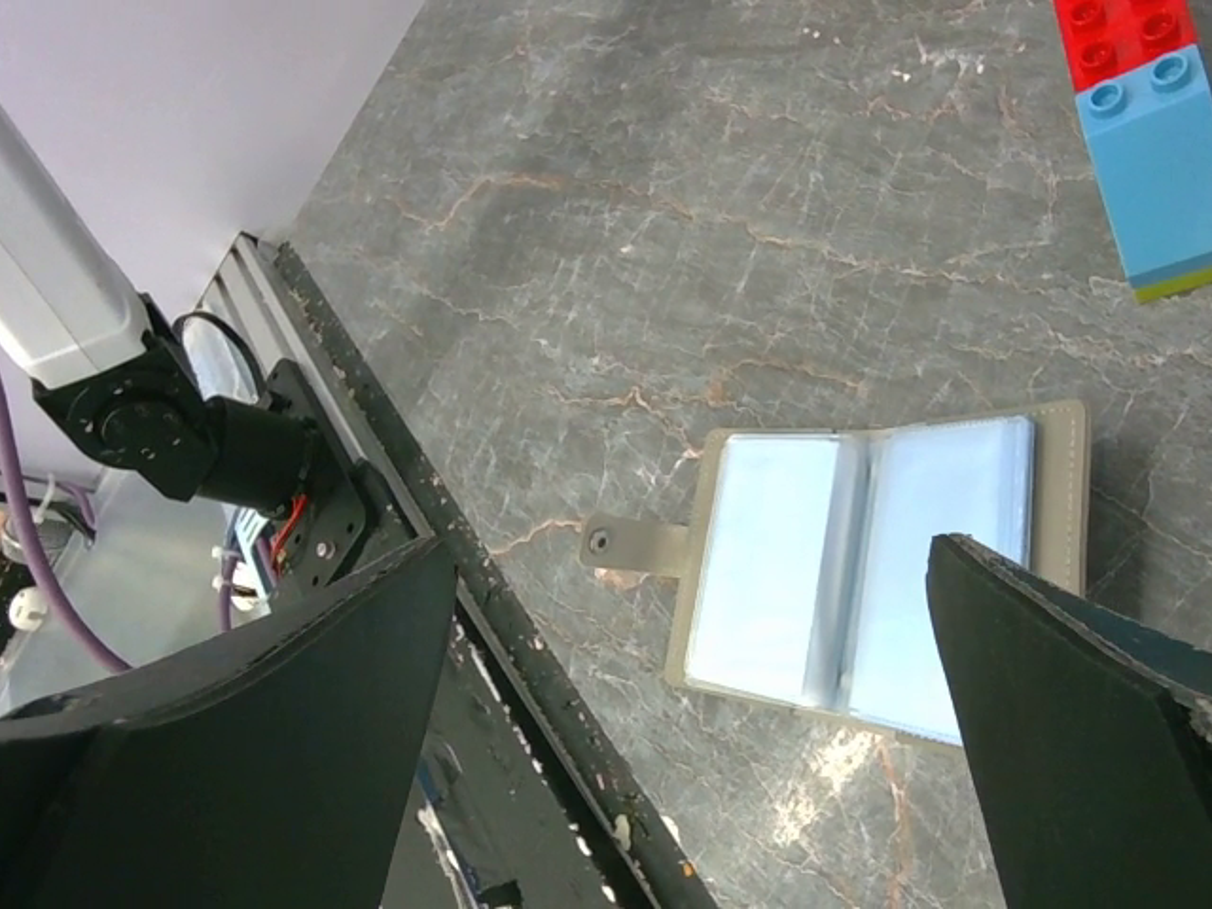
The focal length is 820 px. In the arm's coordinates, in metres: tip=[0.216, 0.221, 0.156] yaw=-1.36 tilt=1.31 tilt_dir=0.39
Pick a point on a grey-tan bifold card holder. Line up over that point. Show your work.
Grey-tan bifold card holder: pixel (798, 557)
Where the gripper would land: (956, 645)
Gap right in the picture ≈ -0.049 m
Gap up in the picture ≈ 0.033 m
Picture right, in the arm's axes = (cos(yaw), sin(yaw)) = (cos(-1.36), sin(-1.36)) = (0.209, -0.978)
Picture up, in the arm's axes = (-sin(yaw), cos(yaw)) = (0.978, 0.209)
Move = gap right × picture right + gap up × picture up = -0.049 × (0.209, -0.978) + 0.033 × (0.978, 0.209) = (0.022, 0.055) m
New position = tip + move = (0.216, 0.221) + (0.022, 0.055) = (0.238, 0.276) m
Distance to move = √(0.022² + 0.055²) = 0.059 m
Already lined up (within 0.02 m)? 0.059 ≥ 0.02, so no
